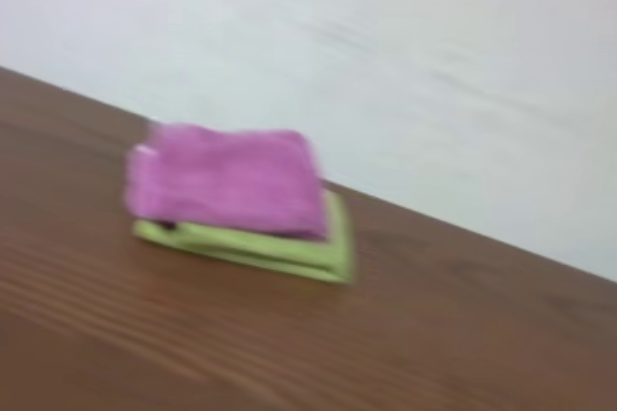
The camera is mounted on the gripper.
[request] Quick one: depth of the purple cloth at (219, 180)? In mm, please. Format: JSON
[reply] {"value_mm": 430}
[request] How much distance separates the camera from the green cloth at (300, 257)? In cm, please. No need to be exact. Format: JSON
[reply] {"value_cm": 43}
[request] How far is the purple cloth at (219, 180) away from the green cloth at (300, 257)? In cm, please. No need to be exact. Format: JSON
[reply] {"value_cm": 9}
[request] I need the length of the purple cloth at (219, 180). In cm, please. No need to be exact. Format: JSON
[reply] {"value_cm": 15}
